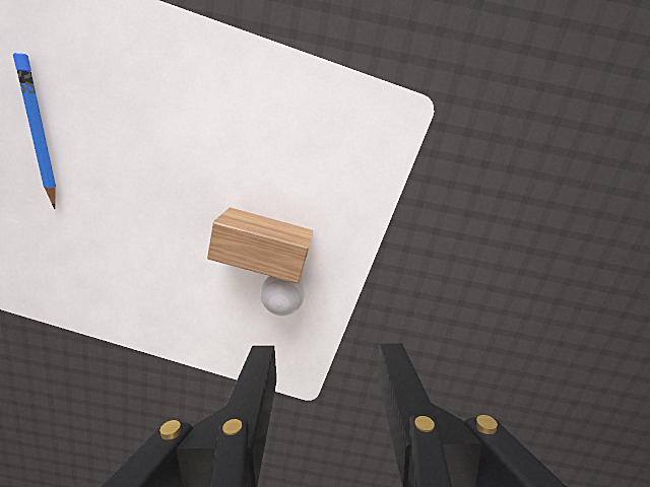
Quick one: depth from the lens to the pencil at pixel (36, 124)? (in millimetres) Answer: 302mm
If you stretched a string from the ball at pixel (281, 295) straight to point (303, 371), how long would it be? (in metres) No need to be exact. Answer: 0.12m
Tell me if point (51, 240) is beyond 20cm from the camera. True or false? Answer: true
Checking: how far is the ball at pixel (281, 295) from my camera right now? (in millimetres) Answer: 311mm
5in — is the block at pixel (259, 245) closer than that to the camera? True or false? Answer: false
